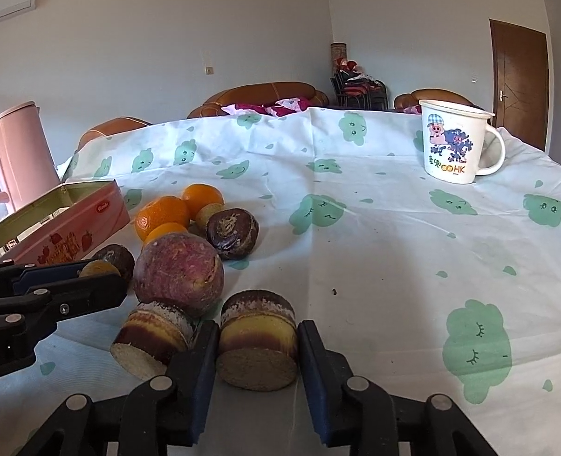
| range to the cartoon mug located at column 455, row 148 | 29.5 centimetres. |
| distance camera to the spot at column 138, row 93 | 224.1 centimetres. |
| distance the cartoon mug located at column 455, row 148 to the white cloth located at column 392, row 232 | 18.0 centimetres. |
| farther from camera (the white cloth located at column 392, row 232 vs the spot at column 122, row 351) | The white cloth located at column 392, row 232. |
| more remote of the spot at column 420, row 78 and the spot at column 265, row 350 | The spot at column 420, row 78. |
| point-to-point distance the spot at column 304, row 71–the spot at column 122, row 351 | 441.0 centimetres. |
